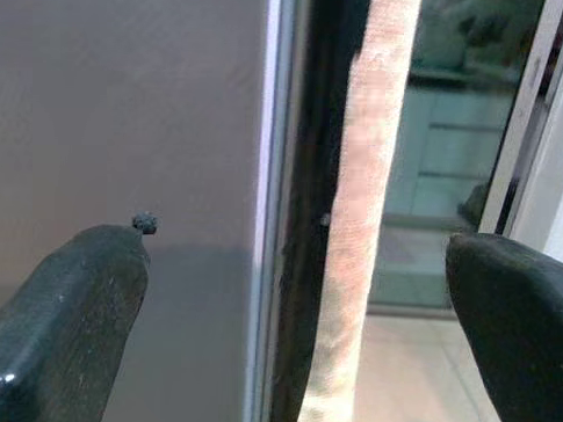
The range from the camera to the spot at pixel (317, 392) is 19 cm.
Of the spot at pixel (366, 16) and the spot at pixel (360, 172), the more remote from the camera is the spot at pixel (360, 172).
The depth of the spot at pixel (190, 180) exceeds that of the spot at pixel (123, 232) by 4 cm.
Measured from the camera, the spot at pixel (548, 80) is 117 cm away.
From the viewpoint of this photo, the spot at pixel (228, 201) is 14 cm away.
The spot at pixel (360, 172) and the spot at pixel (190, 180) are 5 cm apart.
